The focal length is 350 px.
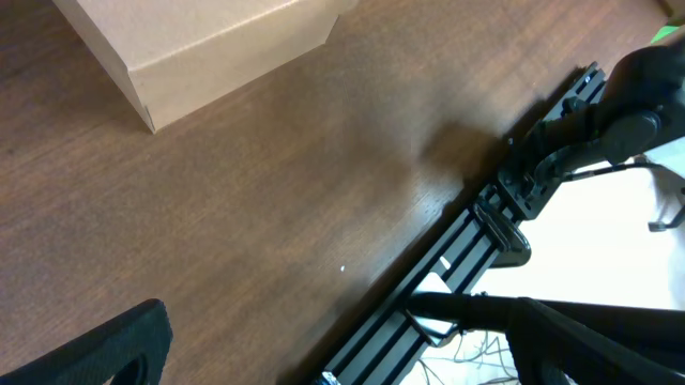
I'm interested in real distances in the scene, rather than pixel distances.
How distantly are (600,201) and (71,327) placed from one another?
1.960 ft

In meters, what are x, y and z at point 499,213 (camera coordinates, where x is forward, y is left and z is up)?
(0.366, -0.165, -0.021)

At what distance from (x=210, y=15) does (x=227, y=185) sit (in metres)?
0.133

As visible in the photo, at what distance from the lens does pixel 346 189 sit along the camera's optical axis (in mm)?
336

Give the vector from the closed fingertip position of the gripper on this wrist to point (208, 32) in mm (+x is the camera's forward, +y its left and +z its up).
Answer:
(116, 82, 132)

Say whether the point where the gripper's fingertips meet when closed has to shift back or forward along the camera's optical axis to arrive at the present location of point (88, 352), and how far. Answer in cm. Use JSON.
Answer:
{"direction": "back", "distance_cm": 2.9}

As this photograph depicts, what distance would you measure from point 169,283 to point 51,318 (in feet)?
0.242

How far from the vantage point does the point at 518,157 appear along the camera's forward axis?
39.3 cm

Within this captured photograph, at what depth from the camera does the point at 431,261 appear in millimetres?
334

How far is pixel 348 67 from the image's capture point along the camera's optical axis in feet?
1.205

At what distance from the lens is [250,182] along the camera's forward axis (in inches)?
11.96

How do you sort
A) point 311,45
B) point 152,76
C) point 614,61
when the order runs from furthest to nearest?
point 614,61 > point 311,45 > point 152,76

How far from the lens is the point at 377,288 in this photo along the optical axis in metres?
0.327

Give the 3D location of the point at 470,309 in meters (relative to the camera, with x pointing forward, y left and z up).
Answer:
(0.257, -0.094, -0.086)

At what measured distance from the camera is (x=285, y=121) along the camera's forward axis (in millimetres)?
328

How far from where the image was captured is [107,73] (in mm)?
279

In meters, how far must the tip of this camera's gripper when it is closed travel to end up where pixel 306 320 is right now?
0.217

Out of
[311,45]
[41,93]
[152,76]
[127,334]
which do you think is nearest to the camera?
[127,334]

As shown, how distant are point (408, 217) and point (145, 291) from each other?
0.790ft

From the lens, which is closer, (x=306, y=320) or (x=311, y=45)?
(x=306, y=320)

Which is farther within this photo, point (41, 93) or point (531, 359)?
point (41, 93)

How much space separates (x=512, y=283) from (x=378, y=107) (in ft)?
0.801

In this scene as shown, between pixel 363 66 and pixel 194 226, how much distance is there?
23.7 cm

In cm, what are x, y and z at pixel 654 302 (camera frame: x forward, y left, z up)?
(47.1, -42.6, -14.9)

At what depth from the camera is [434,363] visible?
33.1cm

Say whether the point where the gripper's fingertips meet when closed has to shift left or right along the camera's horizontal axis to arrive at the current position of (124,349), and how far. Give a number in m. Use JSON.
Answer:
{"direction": "left", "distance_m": 0.047}

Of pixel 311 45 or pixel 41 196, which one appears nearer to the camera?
pixel 41 196
